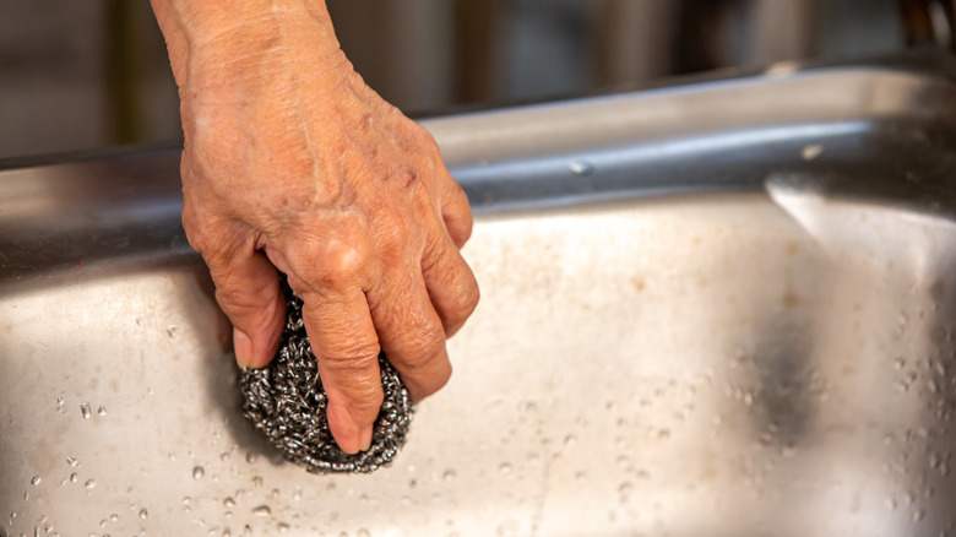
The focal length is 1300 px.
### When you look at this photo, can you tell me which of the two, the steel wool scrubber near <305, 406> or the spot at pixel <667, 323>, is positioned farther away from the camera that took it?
the spot at pixel <667, 323>

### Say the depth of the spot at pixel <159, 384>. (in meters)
0.492 m

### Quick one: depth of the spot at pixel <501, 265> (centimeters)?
54.7 cm

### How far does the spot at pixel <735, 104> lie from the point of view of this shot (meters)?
0.608 m

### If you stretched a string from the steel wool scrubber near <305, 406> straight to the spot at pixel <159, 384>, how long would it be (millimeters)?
60 mm

